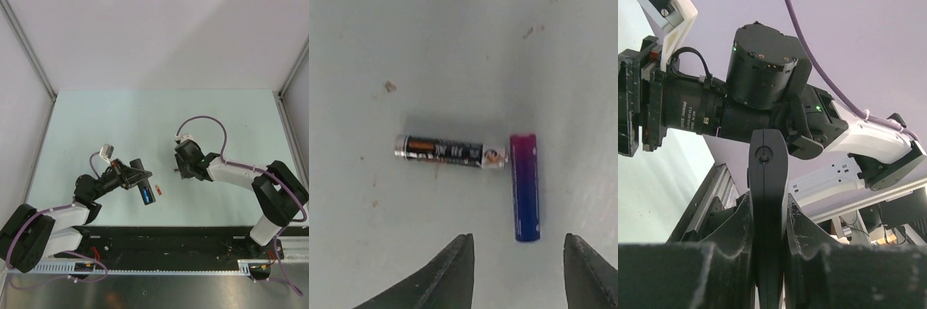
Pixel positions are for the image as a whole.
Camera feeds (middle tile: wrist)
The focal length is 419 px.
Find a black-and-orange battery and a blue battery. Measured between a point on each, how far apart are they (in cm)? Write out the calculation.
Black-and-orange battery: at (451, 148), depth ~ 15.7 cm
Blue battery: at (525, 185), depth ~ 16.2 cm
Gap across the image ~ 3.1 cm
Depth gap = 16.2 - 15.7 = 0.5 cm
Distance = sqrt(gap across the image**2 + depth gap**2) = sqrt(3.1**2 + 0.5**2) = 3.1 cm
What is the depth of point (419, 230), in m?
0.174
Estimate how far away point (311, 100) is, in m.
0.159
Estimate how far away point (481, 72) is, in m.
0.159
